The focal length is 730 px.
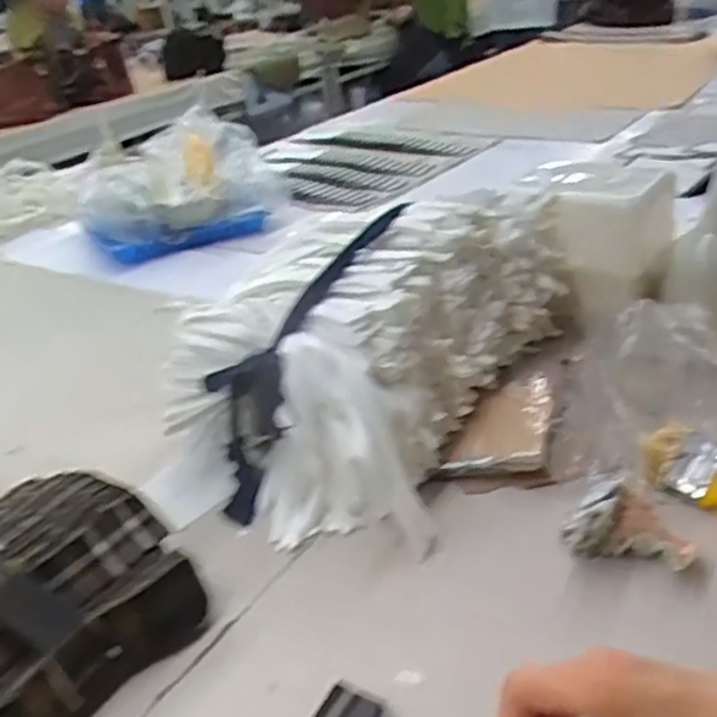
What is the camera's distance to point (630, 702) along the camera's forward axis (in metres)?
0.325

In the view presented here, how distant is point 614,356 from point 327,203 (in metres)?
0.801

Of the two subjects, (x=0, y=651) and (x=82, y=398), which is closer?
(x=0, y=651)

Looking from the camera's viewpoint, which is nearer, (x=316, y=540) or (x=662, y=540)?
(x=662, y=540)

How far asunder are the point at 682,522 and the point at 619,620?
0.104m

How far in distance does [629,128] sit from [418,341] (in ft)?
3.658

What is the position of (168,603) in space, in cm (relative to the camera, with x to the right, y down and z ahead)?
(-12.6, 16.3, 48.8)

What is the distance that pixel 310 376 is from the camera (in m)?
0.575

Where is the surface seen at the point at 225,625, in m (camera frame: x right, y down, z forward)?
(-0.091, 0.183, 0.504)

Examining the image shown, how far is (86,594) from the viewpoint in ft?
1.570

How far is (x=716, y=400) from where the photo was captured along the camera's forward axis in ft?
2.037

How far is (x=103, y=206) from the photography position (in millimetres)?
1170

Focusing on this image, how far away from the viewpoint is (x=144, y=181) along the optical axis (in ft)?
3.804

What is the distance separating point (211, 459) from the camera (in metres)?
0.644

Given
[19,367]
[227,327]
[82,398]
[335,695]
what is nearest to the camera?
[335,695]

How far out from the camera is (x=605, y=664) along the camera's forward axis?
341 mm

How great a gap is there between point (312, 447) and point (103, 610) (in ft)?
0.617

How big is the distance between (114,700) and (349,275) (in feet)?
1.209

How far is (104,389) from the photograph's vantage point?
2.310 feet

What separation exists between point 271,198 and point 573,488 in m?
0.924

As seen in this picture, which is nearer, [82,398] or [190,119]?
[82,398]

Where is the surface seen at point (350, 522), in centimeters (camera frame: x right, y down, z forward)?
(-0.6, 12.8, 57.4)

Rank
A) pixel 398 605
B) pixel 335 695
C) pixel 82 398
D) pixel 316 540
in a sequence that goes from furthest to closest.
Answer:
1. pixel 82 398
2. pixel 316 540
3. pixel 398 605
4. pixel 335 695
